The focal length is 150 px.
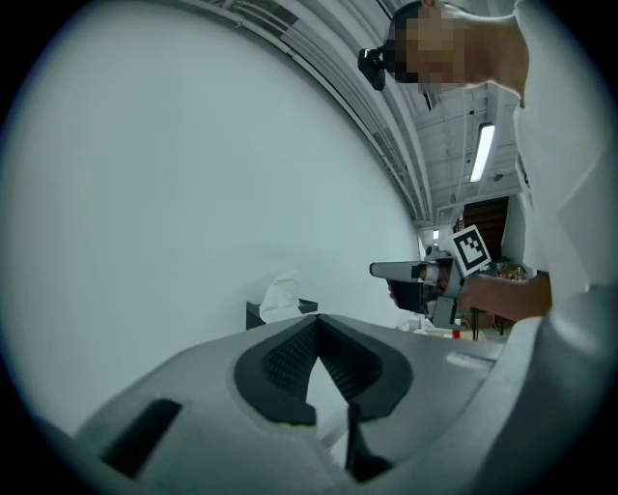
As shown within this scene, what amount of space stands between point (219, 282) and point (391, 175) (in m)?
2.608

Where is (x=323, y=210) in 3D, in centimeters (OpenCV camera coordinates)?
(5.2, -15.9, 62.5)

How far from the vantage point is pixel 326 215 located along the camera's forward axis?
0.643m

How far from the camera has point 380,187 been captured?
1437mm

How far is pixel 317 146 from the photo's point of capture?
2.196 feet

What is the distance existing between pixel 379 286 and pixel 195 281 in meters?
1.087

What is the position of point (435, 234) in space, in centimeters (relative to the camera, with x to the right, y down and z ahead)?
(467.5, -45.3, 452.2)

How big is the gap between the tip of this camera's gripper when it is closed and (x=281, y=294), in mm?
233

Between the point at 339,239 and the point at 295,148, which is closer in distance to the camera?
the point at 295,148

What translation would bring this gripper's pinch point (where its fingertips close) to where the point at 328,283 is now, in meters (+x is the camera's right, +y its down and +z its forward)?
(0.066, 0.102, 0.481)

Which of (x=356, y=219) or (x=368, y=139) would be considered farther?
(x=368, y=139)

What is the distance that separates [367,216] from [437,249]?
2.760 ft

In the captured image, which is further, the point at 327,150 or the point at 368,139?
the point at 368,139

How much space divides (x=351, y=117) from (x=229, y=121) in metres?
1.456

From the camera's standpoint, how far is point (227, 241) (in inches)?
12.98

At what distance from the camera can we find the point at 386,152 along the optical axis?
5.172 feet

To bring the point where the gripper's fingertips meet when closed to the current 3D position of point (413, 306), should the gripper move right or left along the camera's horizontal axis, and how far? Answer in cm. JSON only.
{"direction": "right", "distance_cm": 18.1}

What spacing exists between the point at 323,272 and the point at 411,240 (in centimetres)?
301.7

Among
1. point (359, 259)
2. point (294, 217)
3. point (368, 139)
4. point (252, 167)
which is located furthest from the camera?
point (368, 139)

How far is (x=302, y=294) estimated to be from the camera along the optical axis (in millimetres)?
483

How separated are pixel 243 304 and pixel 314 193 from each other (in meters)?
0.488

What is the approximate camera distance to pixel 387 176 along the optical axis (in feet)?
6.011

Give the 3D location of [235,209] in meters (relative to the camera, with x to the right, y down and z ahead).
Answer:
(-0.199, -0.097, 0.351)

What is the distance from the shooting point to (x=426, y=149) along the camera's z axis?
1.619 meters

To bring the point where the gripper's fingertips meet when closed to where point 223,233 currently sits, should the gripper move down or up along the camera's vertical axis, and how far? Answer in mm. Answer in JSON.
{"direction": "up", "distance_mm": 85}

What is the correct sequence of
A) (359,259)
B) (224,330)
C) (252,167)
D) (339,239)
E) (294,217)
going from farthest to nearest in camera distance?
1. (359,259)
2. (339,239)
3. (294,217)
4. (252,167)
5. (224,330)

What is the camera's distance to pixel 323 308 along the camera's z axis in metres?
0.544
